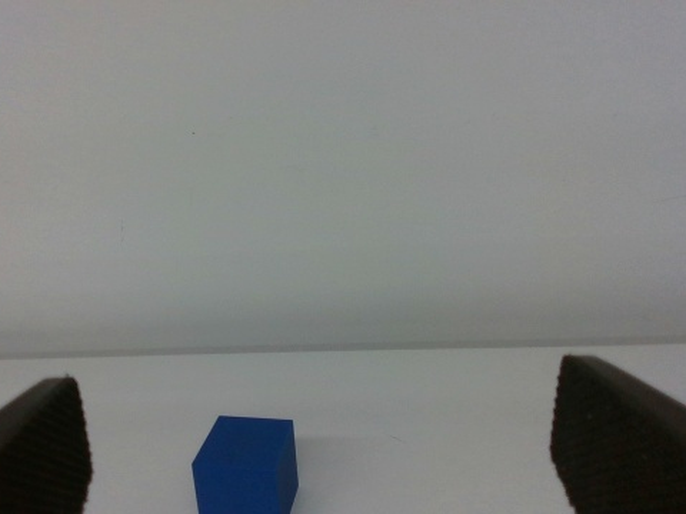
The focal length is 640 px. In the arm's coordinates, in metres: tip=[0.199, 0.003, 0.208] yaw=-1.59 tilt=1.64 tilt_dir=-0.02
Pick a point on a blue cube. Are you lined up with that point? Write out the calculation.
Blue cube: at (245, 464)
Spot straight below the gripper: below the picture
Error right in the picture ≈ -0.044 m
Error up in the picture ≈ 0.222 m
Picture right, in the arm's axes = (cos(yaw), sin(yaw)) = (cos(-1.59), sin(-1.59)) = (-0.019, -1.000)
Picture up, in the arm's axes = (-sin(yaw), cos(yaw)) = (1.000, -0.019)
Move = error right * picture right + error up * picture up = -0.044 * (-0.019, -1.000) + 0.222 * (1.000, -0.019) = (0.223, 0.040) m
New position = tip + move = (0.199, 0.003) + (0.223, 0.040) = (0.422, 0.043) m
Distance to move = sqrt(0.223^2 + 0.040^2) = 0.227 m
Lined up (within 0.02 m)? 0.227 >= 0.02, so no
